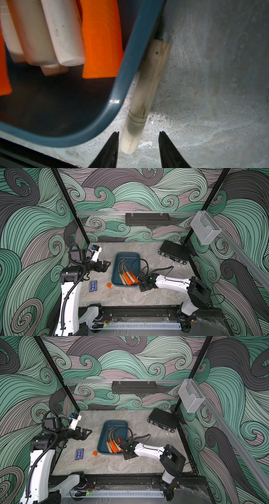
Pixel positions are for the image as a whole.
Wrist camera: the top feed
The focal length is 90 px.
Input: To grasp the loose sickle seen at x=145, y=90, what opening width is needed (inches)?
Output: 0.9
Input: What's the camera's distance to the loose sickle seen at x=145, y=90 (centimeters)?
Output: 9.9
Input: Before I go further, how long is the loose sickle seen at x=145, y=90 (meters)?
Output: 0.124
